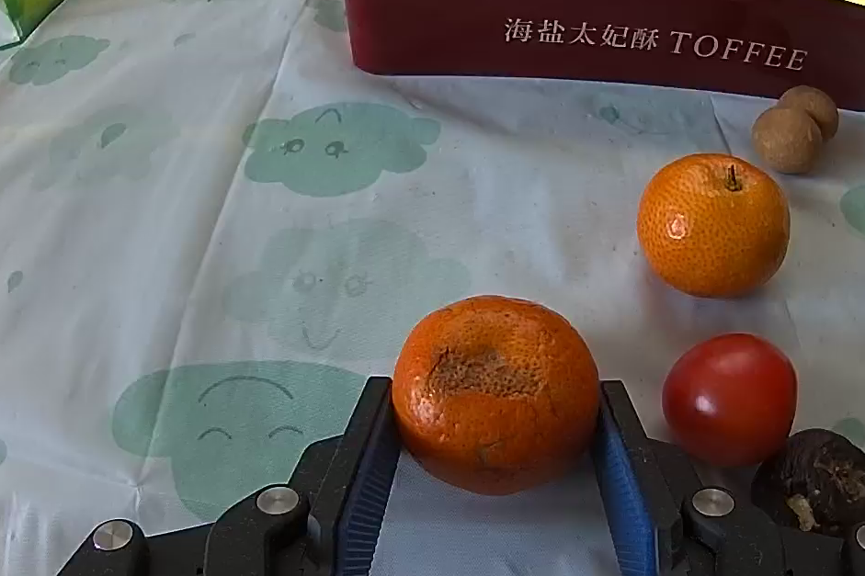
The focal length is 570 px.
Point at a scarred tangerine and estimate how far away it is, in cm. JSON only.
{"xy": [495, 394], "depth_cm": 9.9}
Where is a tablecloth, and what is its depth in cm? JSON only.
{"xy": [121, 222], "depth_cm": 15.7}
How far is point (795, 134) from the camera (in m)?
0.17
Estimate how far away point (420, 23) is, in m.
0.19
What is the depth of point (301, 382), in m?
0.13
